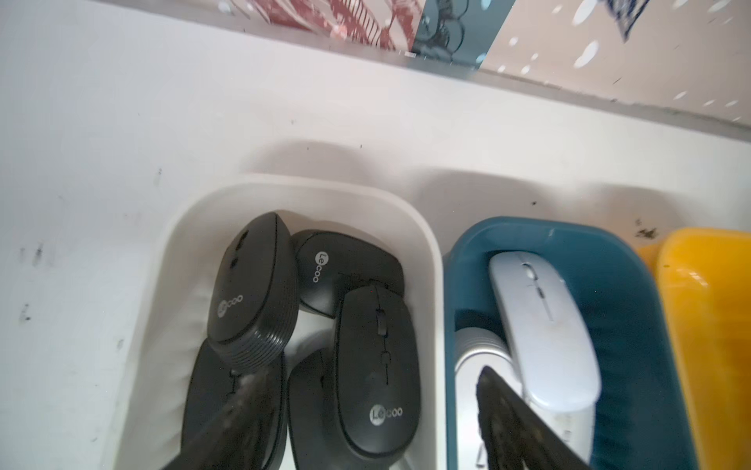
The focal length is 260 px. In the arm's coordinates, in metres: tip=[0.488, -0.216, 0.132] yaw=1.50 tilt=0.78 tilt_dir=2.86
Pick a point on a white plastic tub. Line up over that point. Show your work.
White plastic tub: pixel (366, 212)
Spot straight below the gripper: (352, 353)
Gap right in the image ≈ 0.009 m
Gap up in the image ≈ 0.085 m
Image right, in the arm's axes = (cos(yaw), sin(yaw)) = (cos(1.50), sin(1.50)) = (0.071, 0.997)
Image up, in the arm's axes = (-sin(yaw), cos(yaw)) = (-0.997, 0.071)
Move = gap right * image right + gap up * image up = 0.009 * (0.071, 0.997) + 0.085 * (-0.997, 0.071) = (-0.084, 0.015) m
Target = tip + move = (0.488, -0.216) + (-0.084, 0.015) = (0.404, -0.201) m
Distance to move = sqrt((-0.084)^2 + 0.015^2) = 0.085 m
Lined up before the move (within 0.02 m)? 0.085 >= 0.02, so no
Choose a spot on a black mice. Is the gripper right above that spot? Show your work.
Black mice: pixel (254, 299)
Spot straight below the gripper: (352, 353)
Gap right in the image ≈ -0.056 m
Gap up in the image ≈ 0.028 m
Image right, in the arm's axes = (cos(yaw), sin(yaw)) = (cos(1.50), sin(1.50)) = (0.071, 0.997)
Image up, in the arm's axes = (-sin(yaw), cos(yaw)) = (-0.997, 0.071)
Move = gap right * image right + gap up * image up = -0.056 * (0.071, 0.997) + 0.028 * (-0.997, 0.071) = (-0.032, -0.054) m
Target = tip + move = (0.488, -0.216) + (-0.032, -0.054) = (0.456, -0.270) m
Distance to move = sqrt((-0.032)^2 + (-0.054)^2) = 0.063 m
Lined up (within 0.02 m)? 0.063 >= 0.02, so no
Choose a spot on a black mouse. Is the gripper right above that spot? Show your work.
Black mouse: pixel (371, 377)
Spot straight below the gripper: (352, 353)
Gap right in the image ≈ 0.011 m
Gap up in the image ≈ -0.012 m
Image right, in the arm's axes = (cos(yaw), sin(yaw)) = (cos(1.50), sin(1.50)) = (0.071, 0.997)
Image up, in the arm's axes = (-sin(yaw), cos(yaw)) = (-0.997, 0.071)
Move = gap right * image right + gap up * image up = 0.011 * (0.071, 0.997) + (-0.012) * (-0.997, 0.071) = (0.013, 0.010) m
Target = tip + move = (0.488, -0.216) + (0.013, 0.010) = (0.501, -0.206) m
Distance to move = sqrt(0.013^2 + 0.010^2) = 0.016 m
Lined up (within 0.02 m)? 0.016 < 0.02, so yes
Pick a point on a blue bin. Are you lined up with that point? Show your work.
Blue bin: pixel (642, 431)
Spot straight below the gripper: (352, 353)
Gap right in the image ≈ 0.209 m
Gap up in the image ≈ -0.055 m
Image right, in the arm's axes = (cos(yaw), sin(yaw)) = (cos(1.50), sin(1.50)) = (0.071, 0.997)
Image up, in the arm's axes = (-sin(yaw), cos(yaw)) = (-0.997, 0.071)
Move = gap right * image right + gap up * image up = 0.209 * (0.071, 0.997) + (-0.055) * (-0.997, 0.071) = (0.070, 0.204) m
Target = tip + move = (0.488, -0.216) + (0.070, 0.204) = (0.558, -0.012) m
Distance to move = sqrt(0.070^2 + 0.204^2) = 0.216 m
Lined up (within 0.02 m)? 0.216 >= 0.02, so no
